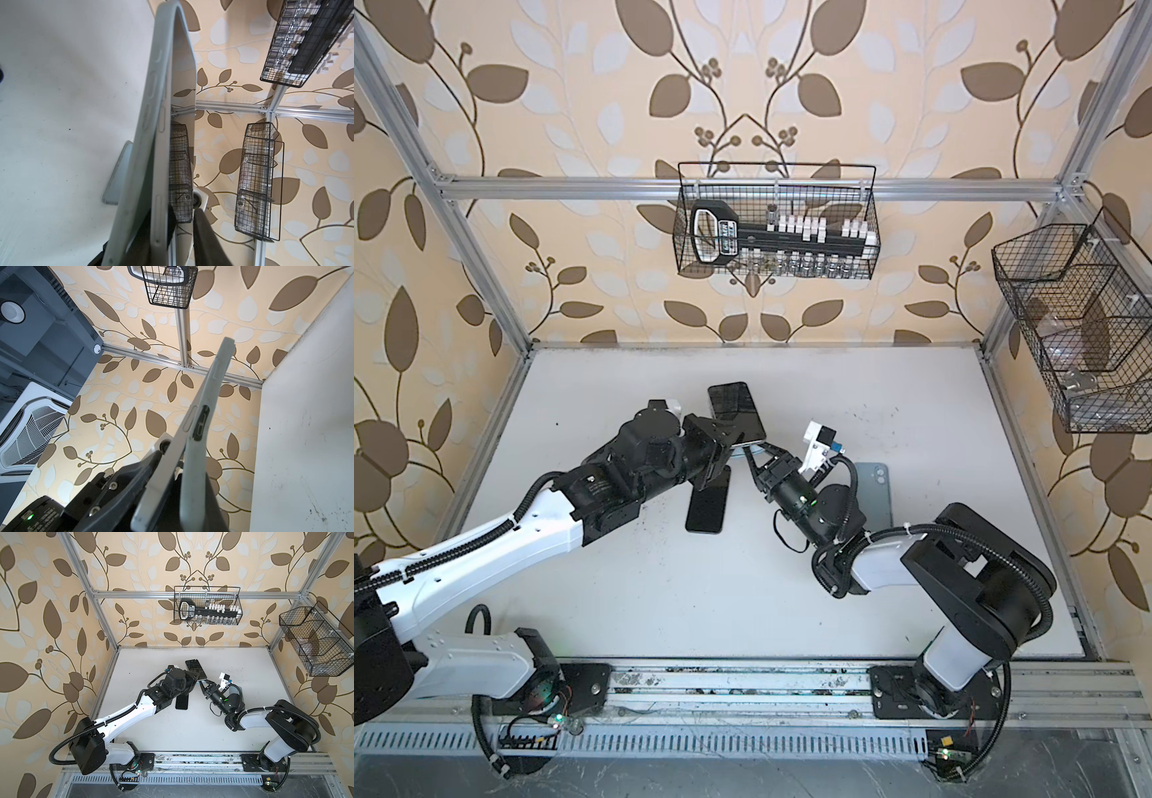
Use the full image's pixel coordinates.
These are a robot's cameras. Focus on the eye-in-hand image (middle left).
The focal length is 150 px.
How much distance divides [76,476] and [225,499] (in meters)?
0.640

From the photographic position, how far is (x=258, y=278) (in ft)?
1.234

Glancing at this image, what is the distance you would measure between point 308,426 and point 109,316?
32.67 inches

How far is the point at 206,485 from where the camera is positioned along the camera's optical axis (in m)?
0.081

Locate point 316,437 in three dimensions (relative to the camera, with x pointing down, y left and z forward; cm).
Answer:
(7.5, -29.1, 28.4)

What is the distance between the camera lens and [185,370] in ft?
2.717

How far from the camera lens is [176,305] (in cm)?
34.4

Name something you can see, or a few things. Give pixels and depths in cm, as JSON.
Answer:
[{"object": "pale green phone case", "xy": [194, 469], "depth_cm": 7.2}]

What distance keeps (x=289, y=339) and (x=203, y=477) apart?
0.609 meters

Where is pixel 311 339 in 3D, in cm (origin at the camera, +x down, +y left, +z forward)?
(-15.2, -37.0, 37.2)

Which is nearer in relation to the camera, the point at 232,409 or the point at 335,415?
the point at 335,415

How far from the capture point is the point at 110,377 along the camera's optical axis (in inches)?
33.73

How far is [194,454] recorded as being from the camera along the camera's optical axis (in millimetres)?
75

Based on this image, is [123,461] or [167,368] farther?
[167,368]

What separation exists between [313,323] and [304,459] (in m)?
0.346

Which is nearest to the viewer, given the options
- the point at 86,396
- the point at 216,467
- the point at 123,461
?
the point at 216,467

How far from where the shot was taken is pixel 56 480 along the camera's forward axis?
69.2 cm

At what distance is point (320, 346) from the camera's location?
33.1 cm
